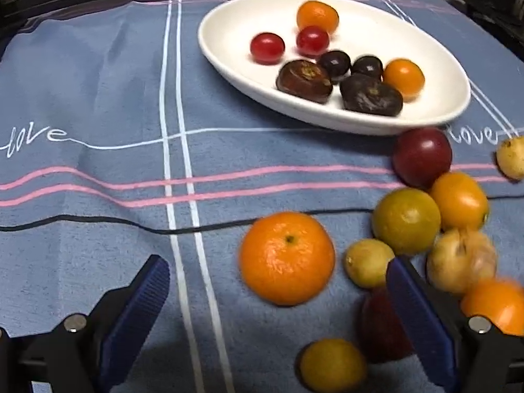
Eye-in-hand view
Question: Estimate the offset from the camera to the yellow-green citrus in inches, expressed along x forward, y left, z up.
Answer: [5.9, -2.6, -1.0]

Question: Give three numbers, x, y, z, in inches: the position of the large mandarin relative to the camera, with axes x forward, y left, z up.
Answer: [5.2, -0.2, -1.5]

